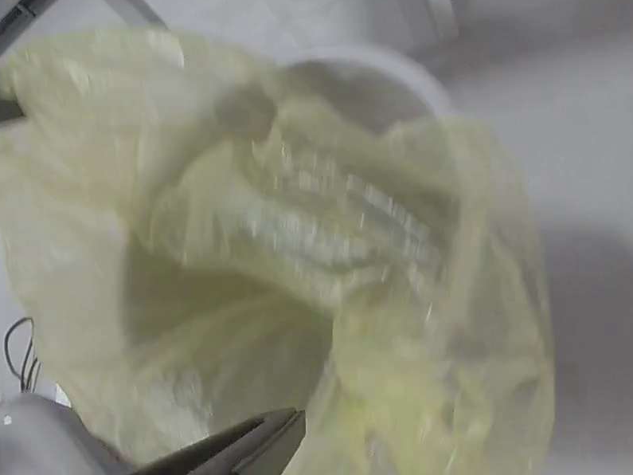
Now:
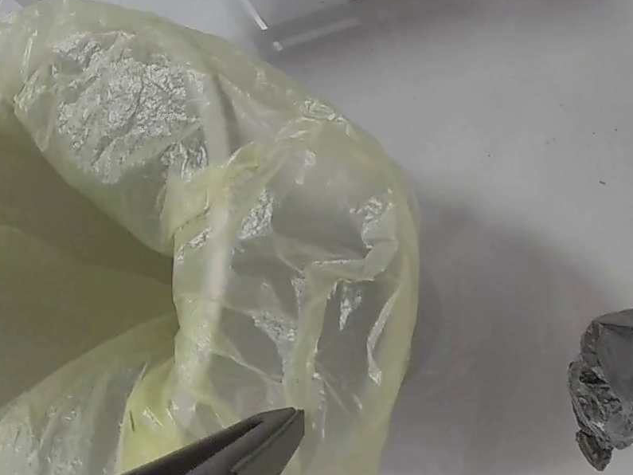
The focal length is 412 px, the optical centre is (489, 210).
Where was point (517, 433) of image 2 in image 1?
[624, 404]
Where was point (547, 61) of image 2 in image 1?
[618, 86]
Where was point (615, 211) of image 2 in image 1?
out of view
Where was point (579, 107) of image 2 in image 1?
out of view
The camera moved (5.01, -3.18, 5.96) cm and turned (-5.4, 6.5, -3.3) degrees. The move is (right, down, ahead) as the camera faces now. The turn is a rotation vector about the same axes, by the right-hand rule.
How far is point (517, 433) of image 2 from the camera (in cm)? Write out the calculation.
In image 1: (624, 404)
Lens distortion: too large to triangulate
Estimated depth ≈ 30.6 cm
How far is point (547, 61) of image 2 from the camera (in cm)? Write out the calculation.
In image 1: (618, 86)
Lens distortion: too large to triangulate
Estimated depth ≈ 40.2 cm
